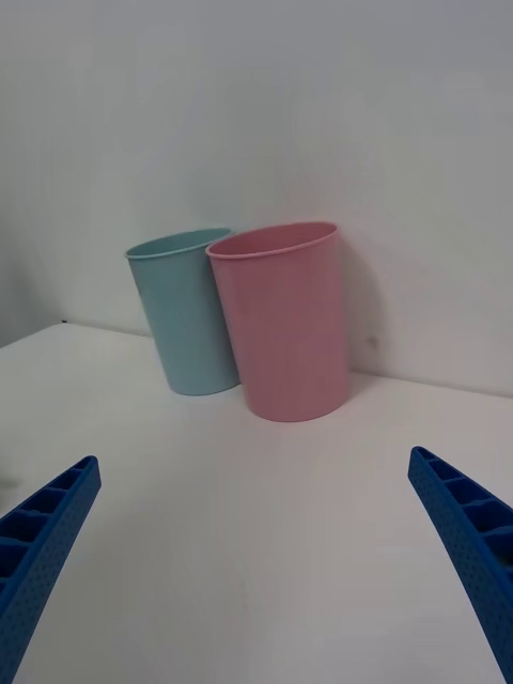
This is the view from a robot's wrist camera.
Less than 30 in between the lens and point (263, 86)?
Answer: Yes
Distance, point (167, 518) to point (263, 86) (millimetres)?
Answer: About 523 mm
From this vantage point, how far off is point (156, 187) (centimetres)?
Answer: About 70.9 cm
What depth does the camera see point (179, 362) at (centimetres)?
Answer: About 62.9 cm
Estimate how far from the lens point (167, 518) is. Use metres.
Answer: About 0.429 m
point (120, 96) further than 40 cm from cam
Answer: Yes
